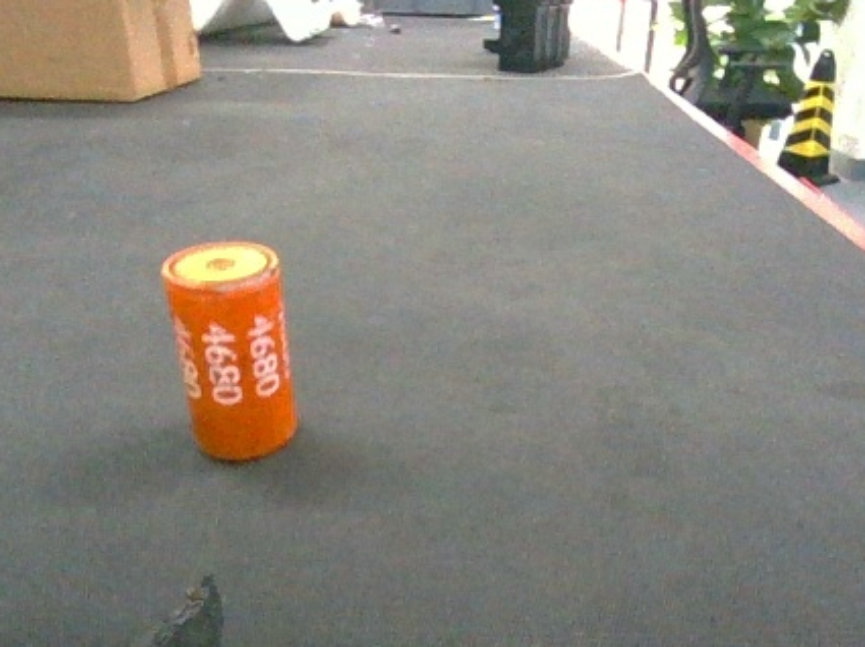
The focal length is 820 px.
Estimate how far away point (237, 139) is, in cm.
92.8
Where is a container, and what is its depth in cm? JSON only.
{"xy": [222, 287], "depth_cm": 30.8}
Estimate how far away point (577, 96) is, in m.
1.254
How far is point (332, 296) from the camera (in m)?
0.520
